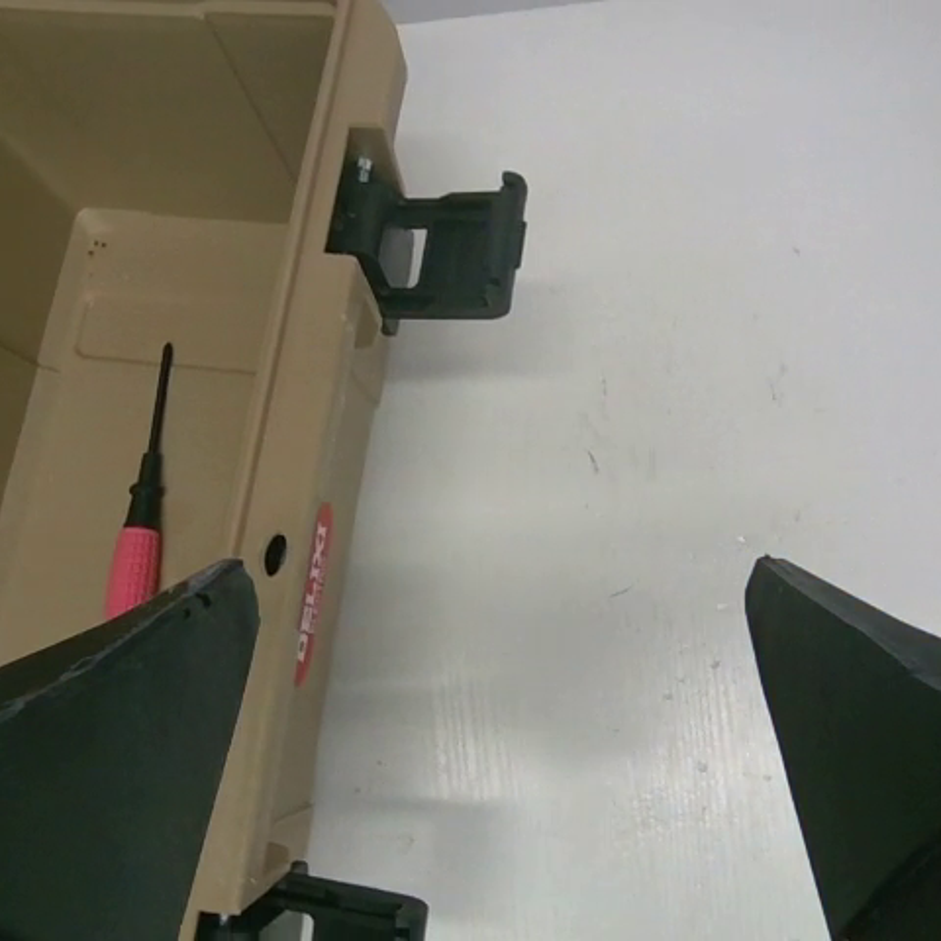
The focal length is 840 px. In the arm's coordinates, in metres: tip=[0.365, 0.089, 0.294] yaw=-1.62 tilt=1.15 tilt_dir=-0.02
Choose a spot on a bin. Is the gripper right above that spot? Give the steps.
Bin: pixel (16, 191)
Spot straight below the gripper: (547, 656)
Gap right in the picture ≈ -0.268 m
Gap up in the picture ≈ 0.232 m
Picture right, in the arm's axes = (cos(yaw), sin(yaw)) = (cos(-1.62), sin(-1.62)) = (-0.049, -0.999)
Picture up, in the arm's axes = (-sin(yaw), cos(yaw)) = (0.999, -0.049)
Move = gap right × picture right + gap up × picture up = -0.268 × (-0.049, -0.999) + 0.232 × (0.999, -0.049) = (0.245, 0.256) m
New position = tip + move = (0.365, 0.089) + (0.245, 0.256) = (0.610, 0.345) m
Length of the move = √(0.245² + 0.256²) = 0.354 m
Lined up (within 0.02 m)? 0.354 ≥ 0.02, so no
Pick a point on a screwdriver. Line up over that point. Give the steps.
Screwdriver: pixel (132, 569)
Spot straight below the gripper: (547, 656)
Gap right in the picture ≈ -0.204 m
Gap up in the picture ≈ 0.042 m
Picture right, in the arm's axes = (cos(yaw), sin(yaw)) = (cos(-1.62), sin(-1.62)) = (-0.049, -0.999)
Picture up, in the arm's axes = (-sin(yaw), cos(yaw)) = (0.999, -0.049)
Move = gap right × picture right + gap up × picture up = -0.204 × (-0.049, -0.999) + 0.042 × (0.999, -0.049) = (0.052, 0.202) m
New position = tip + move = (0.365, 0.089) + (0.052, 0.202) = (0.417, 0.291) m
Length of the move = √(0.052² + 0.202²) = 0.209 m
Lined up before moving (within 0.02 m)? 0.209 ≥ 0.02, so no
